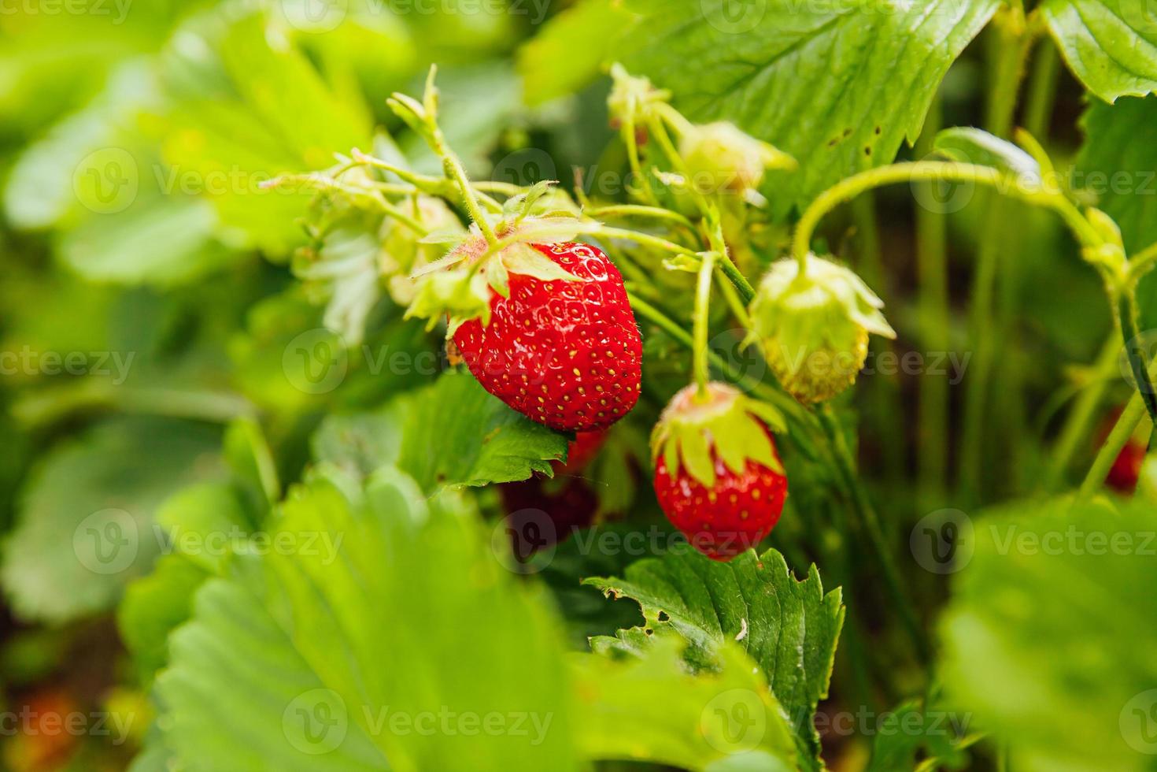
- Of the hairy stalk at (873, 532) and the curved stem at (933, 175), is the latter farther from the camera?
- No.
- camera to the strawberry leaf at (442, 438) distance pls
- 221 millimetres.
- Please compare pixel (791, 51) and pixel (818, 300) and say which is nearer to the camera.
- Pixel (818, 300).
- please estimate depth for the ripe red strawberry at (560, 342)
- 189 millimetres.
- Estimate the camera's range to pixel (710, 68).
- 222 millimetres.
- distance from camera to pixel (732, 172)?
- 194 millimetres.
